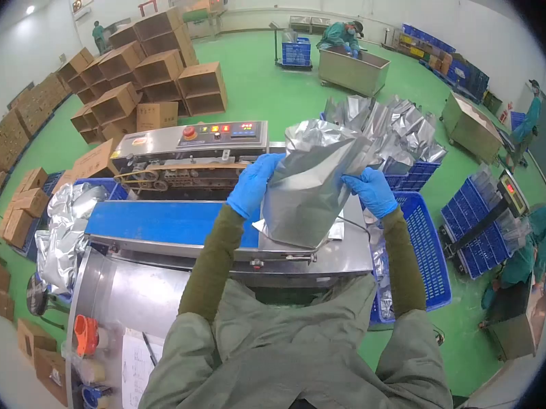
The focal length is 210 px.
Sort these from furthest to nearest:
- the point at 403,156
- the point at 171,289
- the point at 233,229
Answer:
1. the point at 403,156
2. the point at 171,289
3. the point at 233,229

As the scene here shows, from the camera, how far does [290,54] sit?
2.96m

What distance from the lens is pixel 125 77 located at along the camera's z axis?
60.91 inches

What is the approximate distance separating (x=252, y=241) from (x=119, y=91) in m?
2.31

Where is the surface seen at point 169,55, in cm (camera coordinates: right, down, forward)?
(-105.3, -157.8, 158.0)

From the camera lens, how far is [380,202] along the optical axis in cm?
35.2

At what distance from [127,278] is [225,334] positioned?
42.3 centimetres

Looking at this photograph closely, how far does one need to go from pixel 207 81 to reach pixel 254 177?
1.99 metres

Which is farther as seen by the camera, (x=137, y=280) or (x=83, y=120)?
(x=83, y=120)

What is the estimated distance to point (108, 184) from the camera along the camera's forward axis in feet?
2.84

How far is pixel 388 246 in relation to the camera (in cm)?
36.0

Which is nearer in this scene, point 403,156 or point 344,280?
point 344,280

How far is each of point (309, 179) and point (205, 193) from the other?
1.498 ft

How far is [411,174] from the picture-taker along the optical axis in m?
1.25

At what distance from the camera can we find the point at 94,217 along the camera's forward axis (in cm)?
57.5

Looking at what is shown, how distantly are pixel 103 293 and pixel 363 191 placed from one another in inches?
36.54

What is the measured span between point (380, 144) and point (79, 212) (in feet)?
5.01

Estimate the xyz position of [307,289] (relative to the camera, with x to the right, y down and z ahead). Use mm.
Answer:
(185, 447, 1033)

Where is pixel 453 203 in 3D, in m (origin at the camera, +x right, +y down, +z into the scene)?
(1.298, -0.018, 1.084)

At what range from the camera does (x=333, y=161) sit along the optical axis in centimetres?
33.9

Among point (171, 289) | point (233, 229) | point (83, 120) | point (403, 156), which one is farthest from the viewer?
point (83, 120)

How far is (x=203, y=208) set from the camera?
24.83 inches

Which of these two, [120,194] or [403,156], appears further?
[403,156]
